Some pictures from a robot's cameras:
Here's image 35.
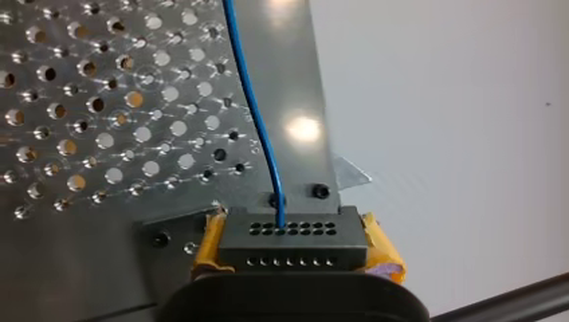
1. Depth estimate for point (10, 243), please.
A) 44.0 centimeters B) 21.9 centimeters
B
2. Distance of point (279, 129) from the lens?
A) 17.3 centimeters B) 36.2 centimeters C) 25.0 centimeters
C
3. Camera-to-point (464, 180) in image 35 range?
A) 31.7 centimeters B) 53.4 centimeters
A
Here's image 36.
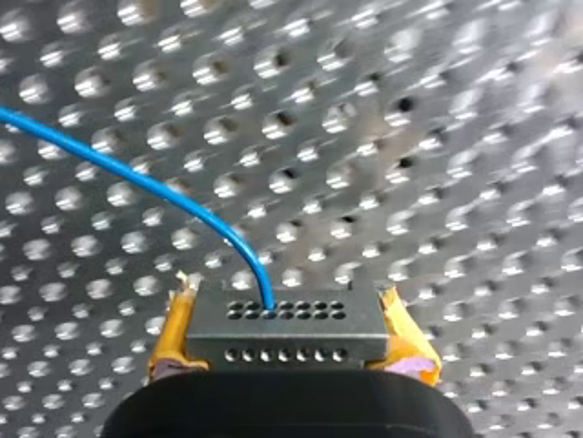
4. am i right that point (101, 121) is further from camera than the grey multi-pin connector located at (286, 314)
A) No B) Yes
B
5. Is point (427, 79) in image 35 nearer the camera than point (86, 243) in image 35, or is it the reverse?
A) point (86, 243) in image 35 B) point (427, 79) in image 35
A
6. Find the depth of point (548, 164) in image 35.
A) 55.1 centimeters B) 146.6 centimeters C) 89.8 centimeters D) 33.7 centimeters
D
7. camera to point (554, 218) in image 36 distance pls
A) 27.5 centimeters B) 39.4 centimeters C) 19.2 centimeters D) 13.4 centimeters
C
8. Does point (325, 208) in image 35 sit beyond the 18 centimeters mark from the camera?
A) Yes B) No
A
